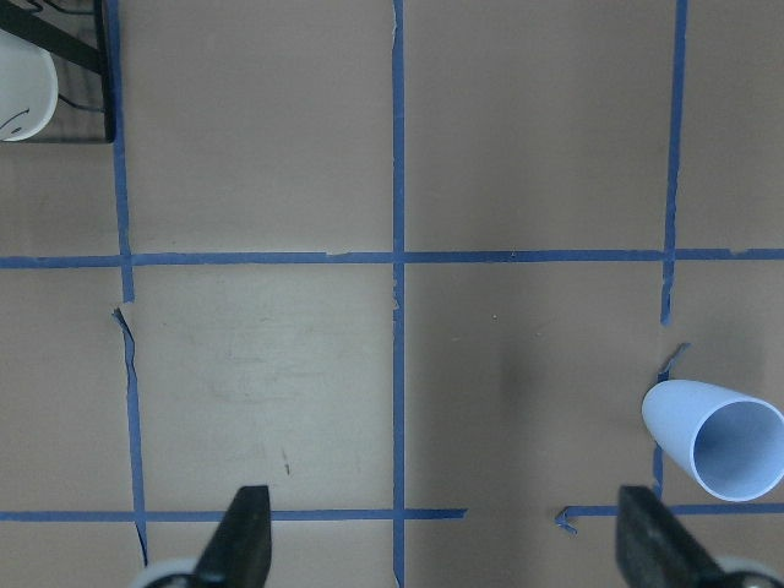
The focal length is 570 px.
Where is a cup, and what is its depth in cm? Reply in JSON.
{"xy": [723, 434], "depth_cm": 48.2}
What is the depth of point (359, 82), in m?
0.487
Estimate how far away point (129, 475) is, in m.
0.524
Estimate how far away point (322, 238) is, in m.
0.502
